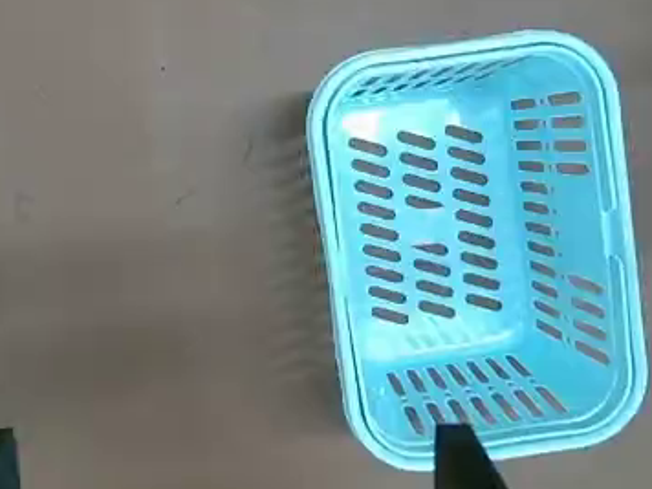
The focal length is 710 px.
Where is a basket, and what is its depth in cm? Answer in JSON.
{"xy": [471, 162], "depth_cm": 59.5}
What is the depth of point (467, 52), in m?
0.446
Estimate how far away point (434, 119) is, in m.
0.592
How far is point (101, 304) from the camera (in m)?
0.597
